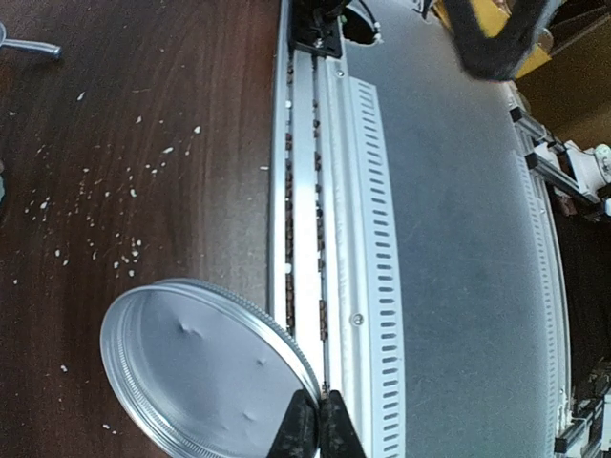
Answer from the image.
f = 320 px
Find which of the spot at 575,282 and the spot at 176,313 lies farther from the camera. Reply in plain English. Answer: I'd go with the spot at 575,282.
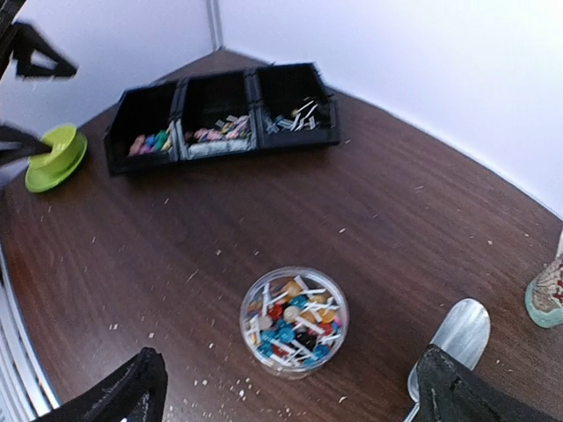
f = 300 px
Find which of the spot at 432,158 and the spot at 316,61 lies farther from the camera. Reply in plain English. Answer: I'd go with the spot at 316,61.
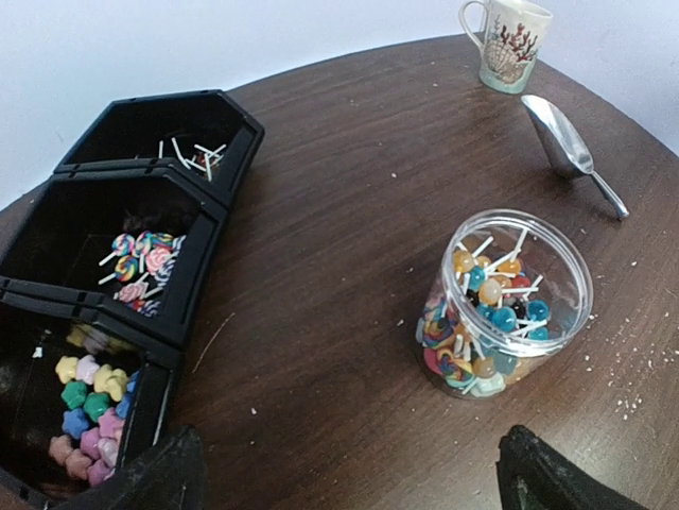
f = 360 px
Find which of the spot at 142,304 and the spot at 472,292 lies farther from the camera. Reply in plain English. Answer: I'd go with the spot at 142,304.
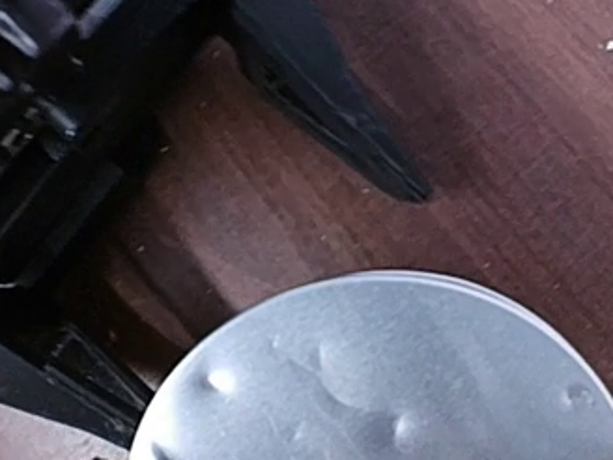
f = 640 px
Find which of the spot at 587,382 and the spot at 339,129 lies farther from the camera. Reply in plain English. Answer: I'd go with the spot at 339,129.
